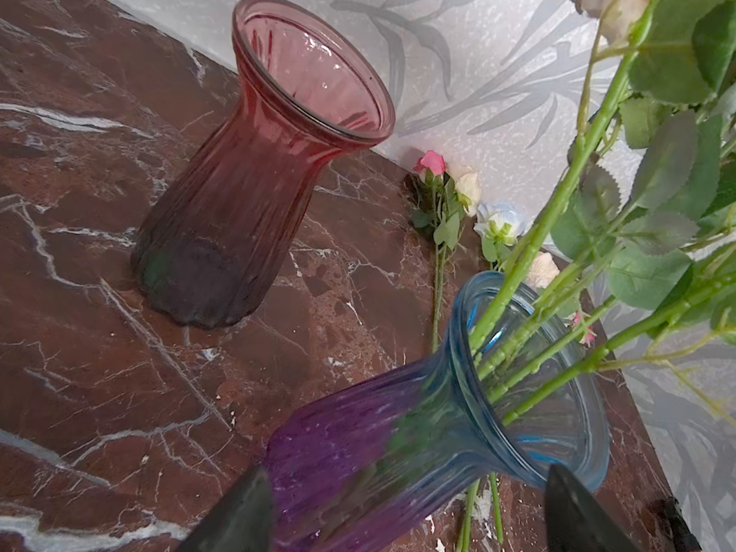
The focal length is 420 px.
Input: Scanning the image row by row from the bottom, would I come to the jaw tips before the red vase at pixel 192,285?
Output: Yes
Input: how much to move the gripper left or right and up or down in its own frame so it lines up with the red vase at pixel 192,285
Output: Left: 148 mm and down: 64 mm
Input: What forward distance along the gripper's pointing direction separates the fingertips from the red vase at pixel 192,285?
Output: Approx. 194 mm
